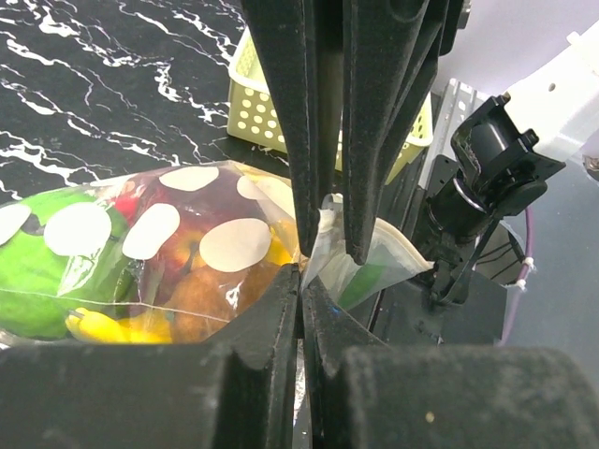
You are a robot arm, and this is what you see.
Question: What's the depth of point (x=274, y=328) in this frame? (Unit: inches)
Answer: The camera is 3.4 in from point (x=274, y=328).

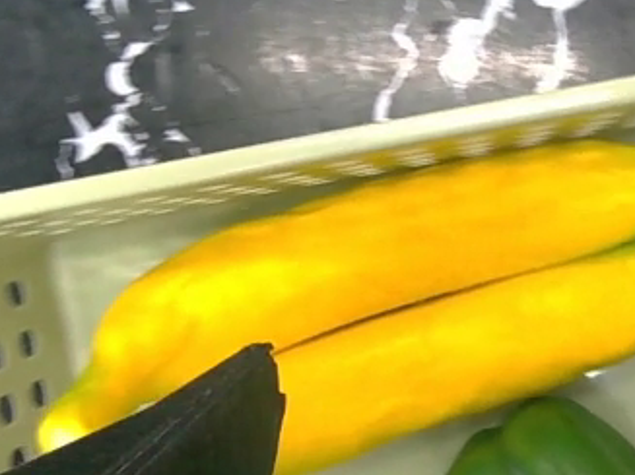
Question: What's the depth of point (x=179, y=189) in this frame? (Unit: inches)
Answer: The camera is 7.6 in from point (x=179, y=189).

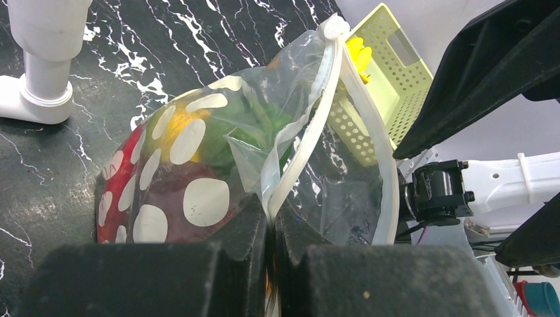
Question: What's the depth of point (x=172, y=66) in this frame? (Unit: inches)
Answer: The camera is 13.7 in from point (x=172, y=66).

